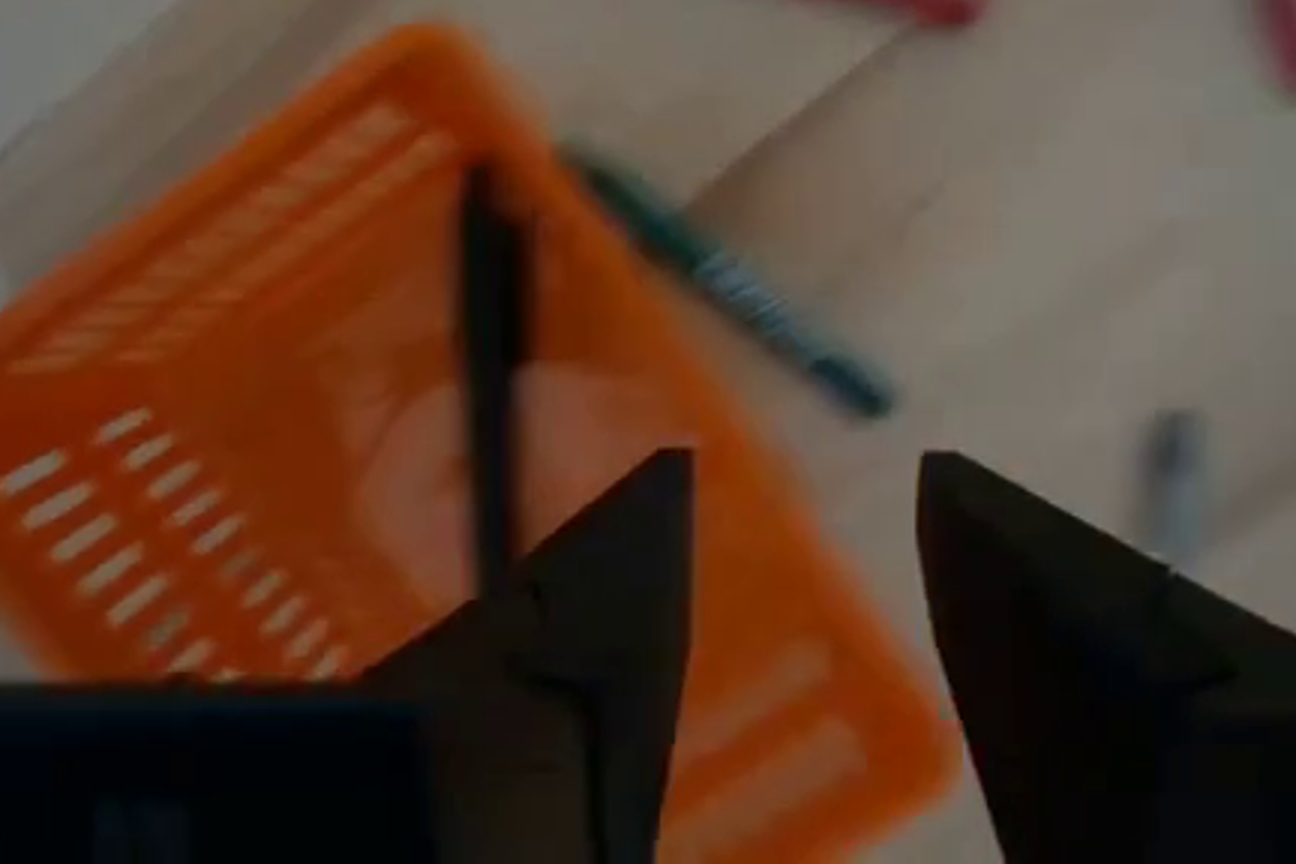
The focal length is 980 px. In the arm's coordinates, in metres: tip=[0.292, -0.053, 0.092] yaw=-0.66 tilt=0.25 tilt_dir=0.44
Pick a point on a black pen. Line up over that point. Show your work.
Black pen: at (487, 355)
Going straight down, the gripper lands at: (724, 363)
Offset right in the image ≈ -0.049 m
Offset up in the image ≈ 0.004 m
Image right, in the arm's axes = (cos(yaw), sin(yaw)) = (cos(-0.66), sin(-0.66)) = (0.790, -0.613)
Image up, in the arm's axes = (-sin(yaw), cos(yaw)) = (0.613, 0.790)
Move = offset right × image right + offset up × image up = -0.049 × (0.790, -0.613) + 0.004 × (0.613, 0.790) = (-0.036, 0.033) m
Target = tip + move = (0.292, -0.053) + (-0.036, 0.033) = (0.256, -0.020) m
Length of the move = √((-0.036)² + 0.033²) = 0.049 m
Lined up before the move (within 0.02 m)? 0.049 ≥ 0.02, so no
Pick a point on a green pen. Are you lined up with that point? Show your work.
Green pen: at (730, 286)
Going straight down, the gripper lands at: (724, 363)
Offset right in the image ≈ 0.001 m
Offset up in the image ≈ 0.017 m
Image right, in the arm's axes = (cos(yaw), sin(yaw)) = (cos(-0.66), sin(-0.66)) = (0.790, -0.613)
Image up, in the arm's axes = (-sin(yaw), cos(yaw)) = (0.613, 0.790)
Move = offset right × image right + offset up × image up = 0.001 × (0.790, -0.613) + 0.017 × (0.613, 0.790) = (0.011, 0.013) m
Target = tip + move = (0.292, -0.053) + (0.011, 0.013) = (0.303, -0.040) m
Length of the move = √(0.011² + 0.013²) = 0.017 m
Lined up (within 0.02 m)? 0.017 < 0.02, so yes
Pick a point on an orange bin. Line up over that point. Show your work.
Orange bin: at (184, 433)
Going straight down, the gripper lands at: (724, 363)
Offset right in the image ≈ -0.111 m
Offset up in the image ≈ -0.012 m
Image right, in the arm's axes = (cos(yaw), sin(yaw)) = (cos(-0.66), sin(-0.66)) = (0.790, -0.613)
Image up, in the arm's axes = (-sin(yaw), cos(yaw)) = (0.613, 0.790)
Move = offset right × image right + offset up × image up = -0.111 × (0.790, -0.613) + (-0.012) × (0.613, 0.790) = (-0.095, 0.059) m
Target = tip + move = (0.292, -0.053) + (-0.095, 0.059) = (0.197, 0.006) m
Length of the move = √((-0.095)² + 0.059²) = 0.112 m
Lined up before the move (within 0.02 m)? 0.112 ≥ 0.02, so no
